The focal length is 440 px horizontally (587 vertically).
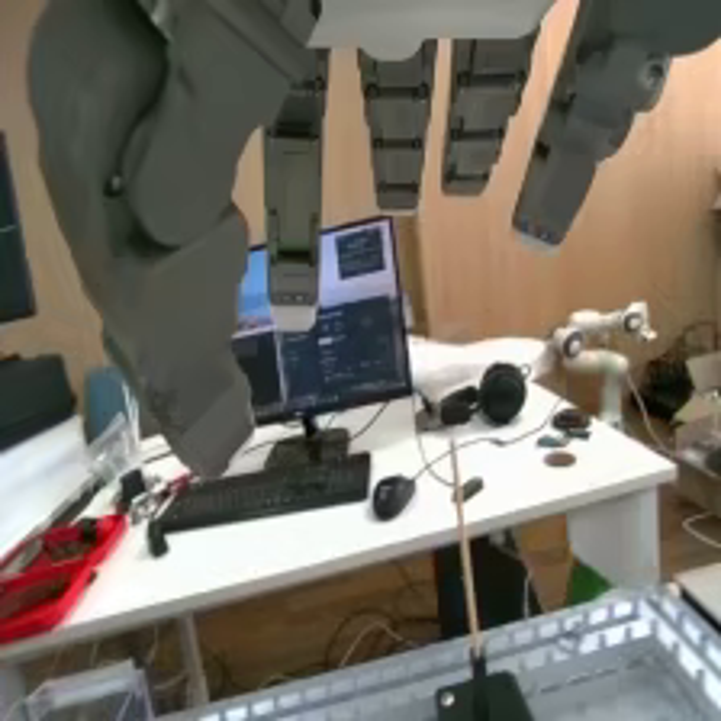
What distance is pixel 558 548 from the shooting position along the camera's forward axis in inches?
72.58

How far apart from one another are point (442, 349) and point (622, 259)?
2.118 m

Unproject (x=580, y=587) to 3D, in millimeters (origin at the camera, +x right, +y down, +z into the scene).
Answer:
(593, 474, 1204)

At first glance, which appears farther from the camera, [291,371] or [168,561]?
[291,371]

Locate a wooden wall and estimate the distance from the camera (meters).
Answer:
[481,243], 2.533 meters

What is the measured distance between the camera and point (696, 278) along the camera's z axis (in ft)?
9.072

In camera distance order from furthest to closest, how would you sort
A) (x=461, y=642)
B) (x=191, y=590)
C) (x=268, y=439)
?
(x=268, y=439) > (x=191, y=590) > (x=461, y=642)

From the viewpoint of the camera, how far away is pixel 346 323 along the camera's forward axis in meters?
1.040

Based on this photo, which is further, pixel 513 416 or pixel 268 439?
pixel 268 439

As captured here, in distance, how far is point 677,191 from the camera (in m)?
2.676

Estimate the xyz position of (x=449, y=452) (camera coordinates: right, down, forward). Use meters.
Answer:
(0.176, 0.148, 0.928)

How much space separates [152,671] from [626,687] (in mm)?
1820

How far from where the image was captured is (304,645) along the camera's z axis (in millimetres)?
1665

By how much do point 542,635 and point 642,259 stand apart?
2.853 m

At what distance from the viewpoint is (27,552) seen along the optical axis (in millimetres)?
863

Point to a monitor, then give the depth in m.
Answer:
(323, 329), 1.045 m

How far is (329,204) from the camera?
2.679 m

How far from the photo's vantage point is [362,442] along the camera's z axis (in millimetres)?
1086

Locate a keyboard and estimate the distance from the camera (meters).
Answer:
[268, 494], 0.906 meters

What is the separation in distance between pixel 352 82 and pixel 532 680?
2.657m
